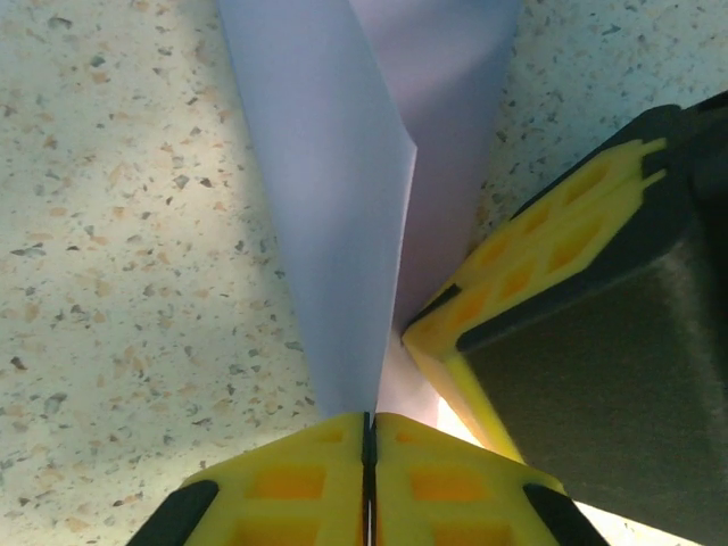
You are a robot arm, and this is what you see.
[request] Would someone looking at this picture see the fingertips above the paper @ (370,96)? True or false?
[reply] false
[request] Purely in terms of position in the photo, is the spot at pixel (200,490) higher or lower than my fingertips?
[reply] lower
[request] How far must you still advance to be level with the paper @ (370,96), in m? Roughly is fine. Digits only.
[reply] 0.03
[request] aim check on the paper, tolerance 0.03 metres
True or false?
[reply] false
